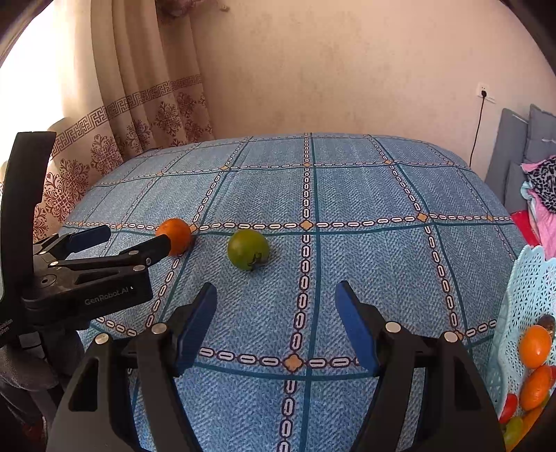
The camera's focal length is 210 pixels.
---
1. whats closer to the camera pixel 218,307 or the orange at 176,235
Pixel 218,307.
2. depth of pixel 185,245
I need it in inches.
~7.9 in.
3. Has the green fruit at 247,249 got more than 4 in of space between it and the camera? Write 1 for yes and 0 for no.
1
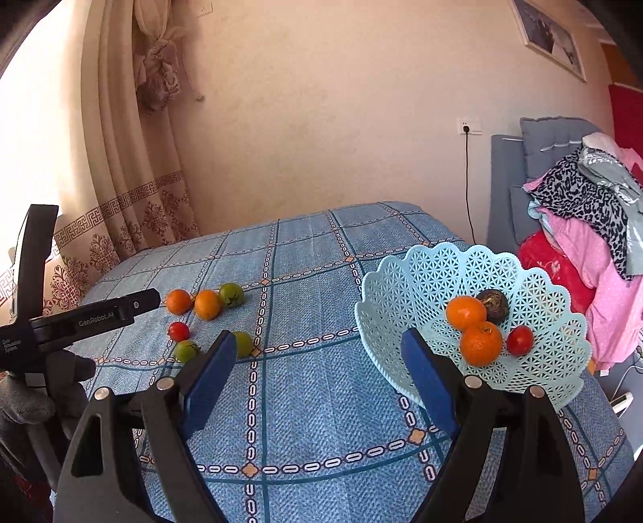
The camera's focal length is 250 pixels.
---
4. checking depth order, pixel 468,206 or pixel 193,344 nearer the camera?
Pixel 193,344.
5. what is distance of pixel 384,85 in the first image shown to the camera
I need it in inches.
~29.7 in.
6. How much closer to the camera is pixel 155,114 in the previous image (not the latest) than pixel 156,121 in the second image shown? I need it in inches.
7.5 in.
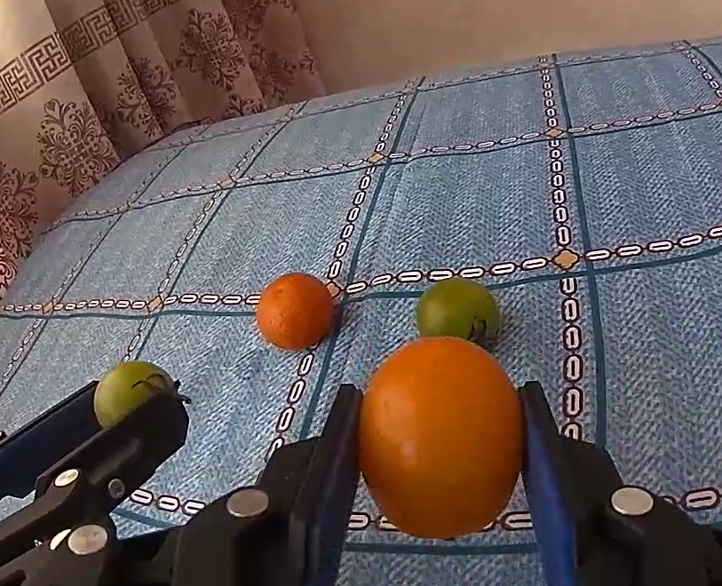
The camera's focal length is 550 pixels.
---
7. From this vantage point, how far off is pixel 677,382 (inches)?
~7.4 in.
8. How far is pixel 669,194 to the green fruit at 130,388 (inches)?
~10.6 in.
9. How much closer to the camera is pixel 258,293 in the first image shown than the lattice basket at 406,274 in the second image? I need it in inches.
2.9 in.
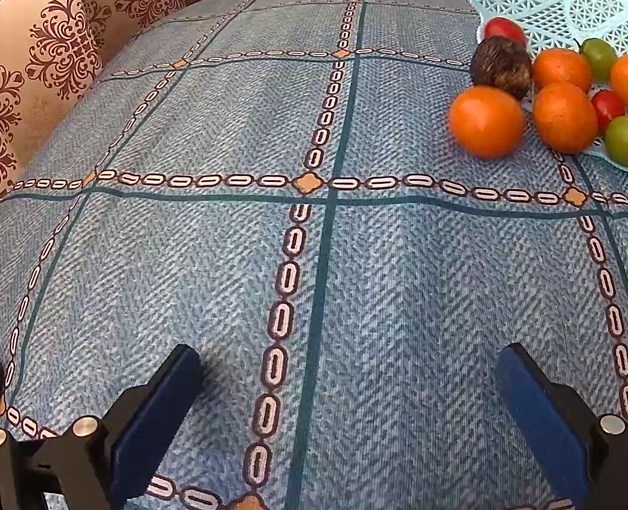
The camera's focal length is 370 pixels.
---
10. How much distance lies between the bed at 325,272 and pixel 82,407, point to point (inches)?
~4.4 in.
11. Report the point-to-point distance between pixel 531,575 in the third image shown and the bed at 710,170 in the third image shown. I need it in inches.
~9.3 in.
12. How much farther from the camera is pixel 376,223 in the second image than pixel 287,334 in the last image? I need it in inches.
12.6 in.
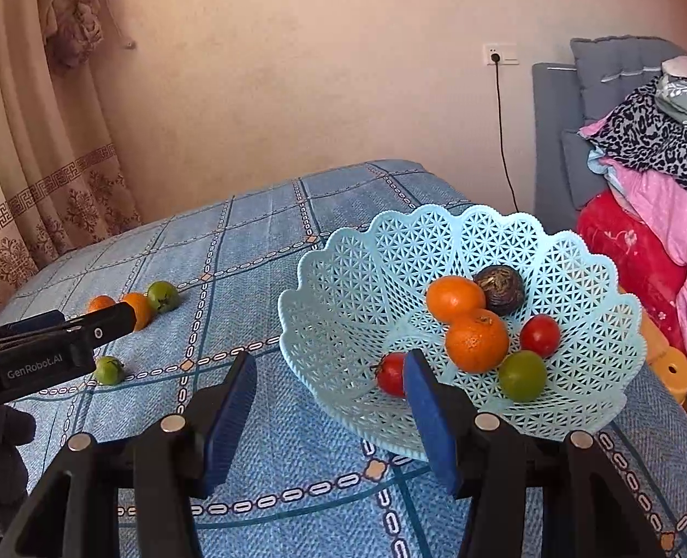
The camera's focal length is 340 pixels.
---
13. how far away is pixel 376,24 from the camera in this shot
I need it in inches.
~36.3 in.
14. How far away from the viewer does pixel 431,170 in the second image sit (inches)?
~44.8 in.
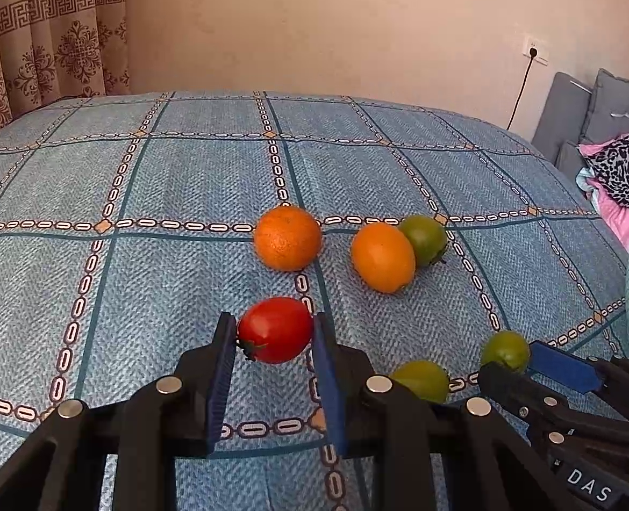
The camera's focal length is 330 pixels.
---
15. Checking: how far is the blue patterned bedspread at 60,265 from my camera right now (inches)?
~6.1 in.
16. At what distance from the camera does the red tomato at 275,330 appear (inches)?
~4.4 in.
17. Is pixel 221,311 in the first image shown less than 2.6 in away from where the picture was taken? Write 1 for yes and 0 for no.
0
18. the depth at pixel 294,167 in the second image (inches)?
~43.5 in.
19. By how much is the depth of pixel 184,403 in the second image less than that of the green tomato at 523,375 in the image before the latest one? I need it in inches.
3.6 in.
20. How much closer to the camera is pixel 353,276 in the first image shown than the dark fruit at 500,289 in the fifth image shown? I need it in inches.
1.9 in.
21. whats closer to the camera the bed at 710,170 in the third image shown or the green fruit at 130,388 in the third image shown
The green fruit.
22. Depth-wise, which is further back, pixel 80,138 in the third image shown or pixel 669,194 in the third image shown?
Pixel 80,138 in the third image shown.
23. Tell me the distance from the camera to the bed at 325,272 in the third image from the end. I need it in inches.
~5.5 in.
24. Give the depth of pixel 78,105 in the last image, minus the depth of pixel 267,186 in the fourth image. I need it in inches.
6.2 in.
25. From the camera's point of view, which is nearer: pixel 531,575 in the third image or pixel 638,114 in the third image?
Pixel 531,575 in the third image.
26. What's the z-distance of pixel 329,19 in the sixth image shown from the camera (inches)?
~32.9 in.
